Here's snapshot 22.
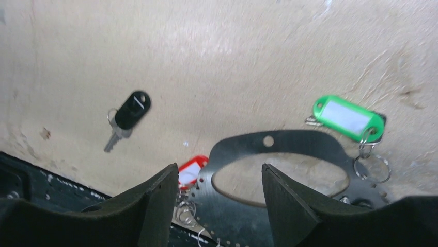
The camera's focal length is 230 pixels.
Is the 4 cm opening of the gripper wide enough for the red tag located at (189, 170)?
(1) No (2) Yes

(2)

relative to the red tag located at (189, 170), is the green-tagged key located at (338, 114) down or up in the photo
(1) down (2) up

(2)

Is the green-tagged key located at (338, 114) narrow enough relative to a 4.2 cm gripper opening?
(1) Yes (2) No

(1)

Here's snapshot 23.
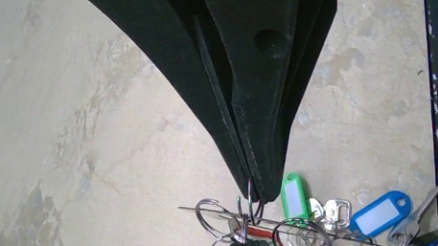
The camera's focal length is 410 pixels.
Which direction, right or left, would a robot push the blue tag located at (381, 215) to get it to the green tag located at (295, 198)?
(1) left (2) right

(1)

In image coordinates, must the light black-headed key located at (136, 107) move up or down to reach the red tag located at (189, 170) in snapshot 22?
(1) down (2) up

(1)

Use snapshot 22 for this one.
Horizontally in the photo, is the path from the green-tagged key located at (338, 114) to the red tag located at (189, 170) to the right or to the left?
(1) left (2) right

(1)

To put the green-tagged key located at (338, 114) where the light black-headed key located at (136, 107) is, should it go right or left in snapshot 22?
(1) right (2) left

(2)

